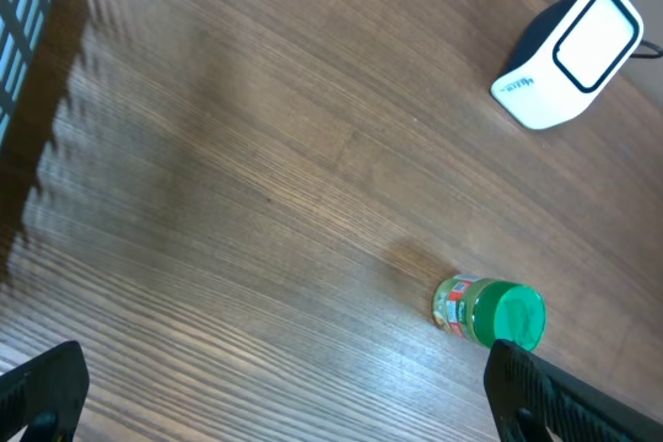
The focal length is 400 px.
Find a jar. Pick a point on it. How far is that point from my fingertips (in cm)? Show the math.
Where the fingertips would meet: at (284, 362), depth ≈ 9.5 cm
Jar: at (488, 308), depth ≈ 35.4 cm
Forward = object depth - fingertip depth = 35.4 - 9.5 = 25.9 cm
Right of the fingertips ≈ 17.9 cm
Down from the fingertips ≈ 4.4 cm
Distance = sqrt(forward^2 + right^2 + down^2) = sqrt(25.9^2 + 17.9^2 + 4.4^2) = 31.8 cm
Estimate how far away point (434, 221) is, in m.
0.428
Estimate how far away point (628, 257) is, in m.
0.529
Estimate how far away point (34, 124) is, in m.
0.308
